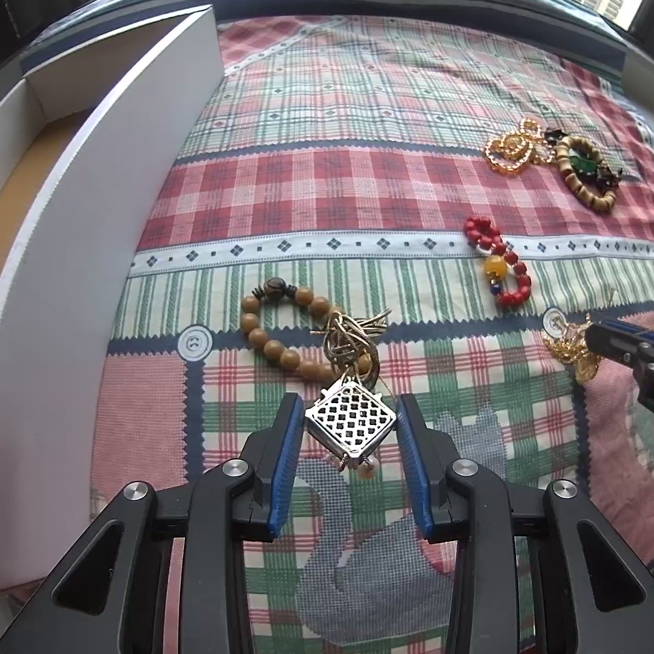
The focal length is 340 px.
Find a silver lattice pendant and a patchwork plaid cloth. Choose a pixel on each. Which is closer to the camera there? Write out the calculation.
Silver lattice pendant: pixel (351, 420), depth ≈ 11.2 cm
Patchwork plaid cloth: pixel (333, 168), depth ≈ 24.4 cm
Comparison: 11.2 < 24.4
Closer to the camera: silver lattice pendant
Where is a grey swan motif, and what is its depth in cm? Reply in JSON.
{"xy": [388, 591], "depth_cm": 14.2}
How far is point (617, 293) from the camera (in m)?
0.219
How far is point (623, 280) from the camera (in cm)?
22.5
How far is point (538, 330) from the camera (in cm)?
20.4
